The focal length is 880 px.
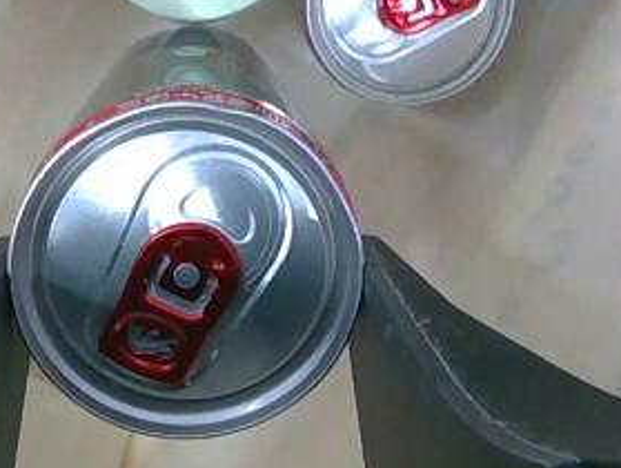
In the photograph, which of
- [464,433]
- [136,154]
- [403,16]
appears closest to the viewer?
[464,433]

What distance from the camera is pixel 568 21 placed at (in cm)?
22.7

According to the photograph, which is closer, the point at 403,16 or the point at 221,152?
the point at 221,152

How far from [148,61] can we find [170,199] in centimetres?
5.2

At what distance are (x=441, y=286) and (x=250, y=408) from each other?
106 mm

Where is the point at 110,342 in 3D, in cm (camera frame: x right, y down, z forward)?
(-2.9, 1.5, 12.5)

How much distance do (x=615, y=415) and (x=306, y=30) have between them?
0.159m

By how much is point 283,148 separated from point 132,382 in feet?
0.135

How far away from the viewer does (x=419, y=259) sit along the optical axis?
0.821 ft

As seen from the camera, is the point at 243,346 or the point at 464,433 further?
the point at 243,346

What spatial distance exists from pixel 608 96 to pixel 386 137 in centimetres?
13.6

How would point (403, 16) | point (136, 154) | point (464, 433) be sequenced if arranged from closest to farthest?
point (464, 433) < point (136, 154) < point (403, 16)

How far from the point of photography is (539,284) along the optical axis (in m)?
0.185

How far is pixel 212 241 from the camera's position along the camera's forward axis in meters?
0.124

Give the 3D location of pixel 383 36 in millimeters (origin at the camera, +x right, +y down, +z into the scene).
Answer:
(18, -50, 219)

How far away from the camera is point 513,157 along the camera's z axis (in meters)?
0.224

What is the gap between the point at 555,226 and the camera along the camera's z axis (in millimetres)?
188

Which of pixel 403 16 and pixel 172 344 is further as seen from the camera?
pixel 403 16

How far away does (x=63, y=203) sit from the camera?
12.3cm

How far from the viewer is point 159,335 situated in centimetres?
12.8

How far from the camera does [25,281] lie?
12.5 cm

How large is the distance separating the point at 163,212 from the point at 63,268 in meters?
0.017

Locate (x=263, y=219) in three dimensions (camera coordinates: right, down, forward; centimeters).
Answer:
(-0.7, -0.2, 12.6)
